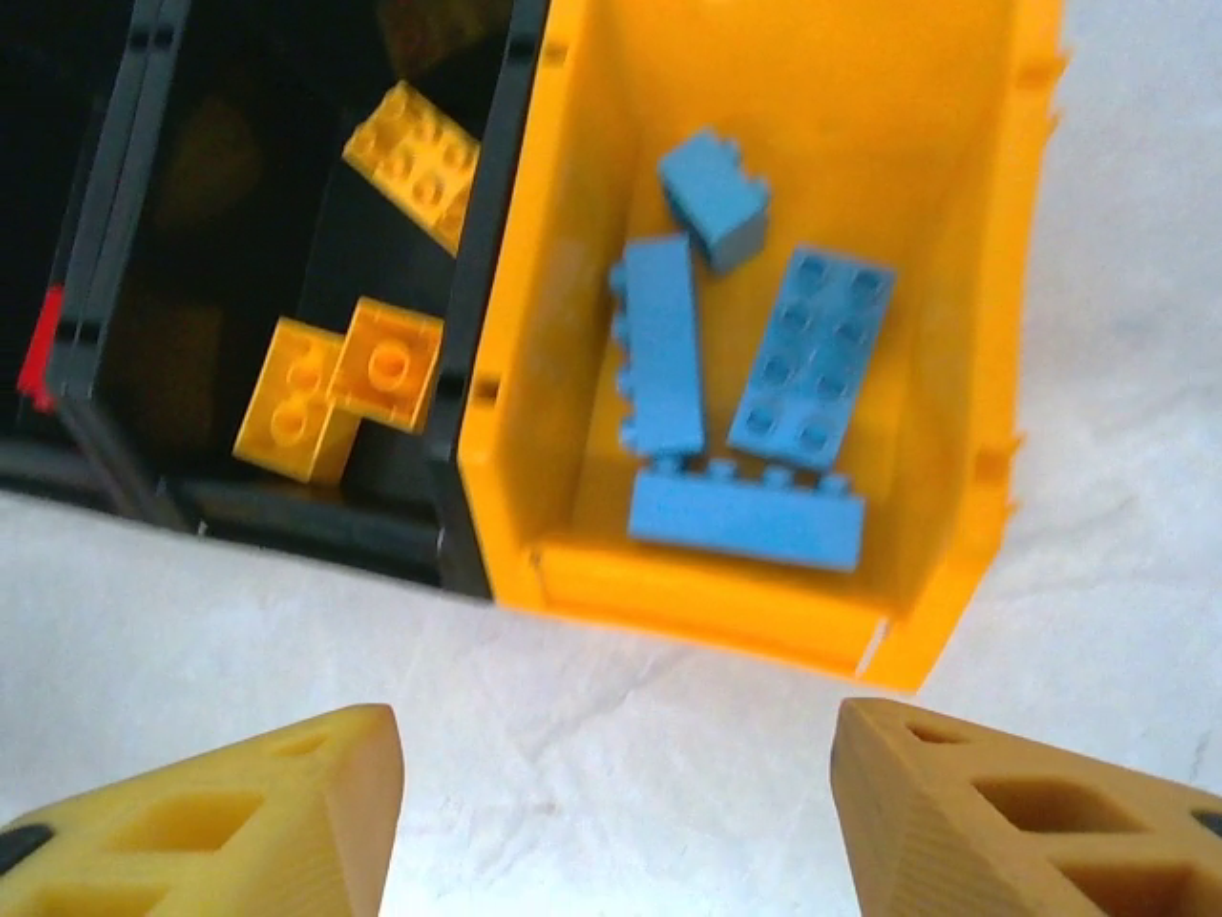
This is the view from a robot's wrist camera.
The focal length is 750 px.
As for the blue brick at (795, 409) and the yellow lego at (417, 157), the farther away is the yellow lego.
The actual length of the blue brick at (795, 409) is close to 6.4 centimetres.
To fit around the blue brick at (795, 409), the fingers should spread 3.1 centimetres.
The physical width of the blue square lego at (652, 281) comes out to 2.1 centimetres.
Measured point to point, the yellow lego at (417, 157) and the blue brick at (795, 409) are 15.5 centimetres apart.
The object referred to as the blue square lego at (652, 281) is roughly 6.5 centimetres long.
